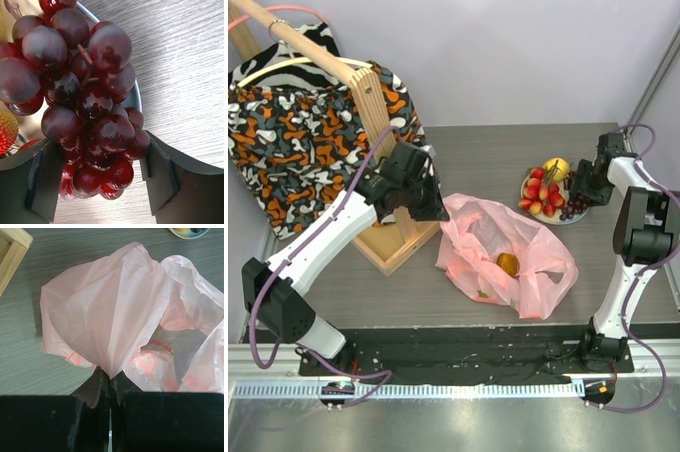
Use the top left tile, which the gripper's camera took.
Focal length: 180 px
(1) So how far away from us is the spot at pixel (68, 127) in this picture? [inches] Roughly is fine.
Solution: 4
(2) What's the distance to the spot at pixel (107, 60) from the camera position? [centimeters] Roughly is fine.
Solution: 9
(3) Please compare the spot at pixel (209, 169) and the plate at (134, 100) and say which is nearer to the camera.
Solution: spot at pixel (209, 169)
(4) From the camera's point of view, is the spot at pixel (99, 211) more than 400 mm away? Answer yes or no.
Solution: no
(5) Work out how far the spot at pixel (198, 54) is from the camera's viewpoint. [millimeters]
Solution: 134
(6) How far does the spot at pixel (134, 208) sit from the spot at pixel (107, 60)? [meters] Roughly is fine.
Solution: 0.20
